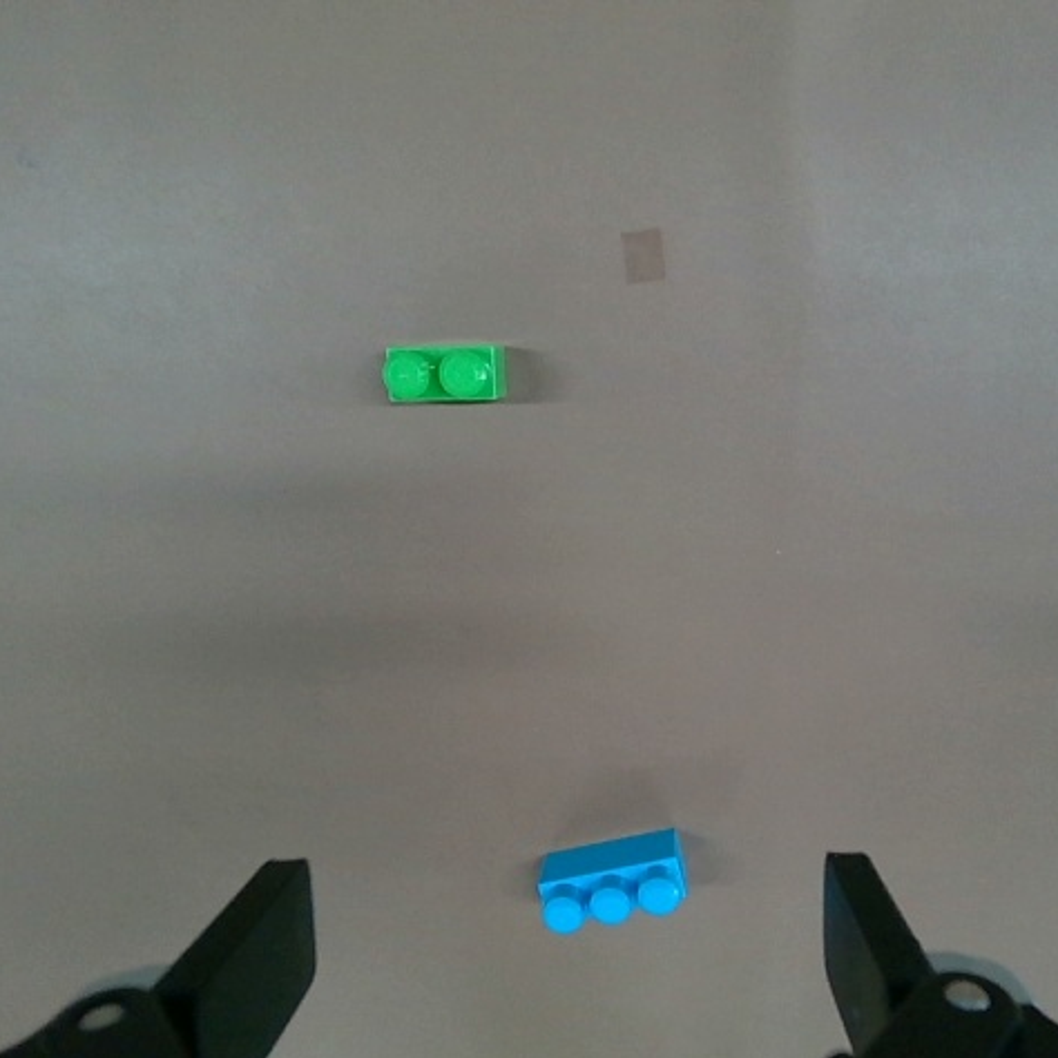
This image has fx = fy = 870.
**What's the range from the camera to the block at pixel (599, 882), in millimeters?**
566 millimeters.

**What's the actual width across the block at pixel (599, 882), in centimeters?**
5.4 centimeters.

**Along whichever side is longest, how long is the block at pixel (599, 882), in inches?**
3.8 inches.

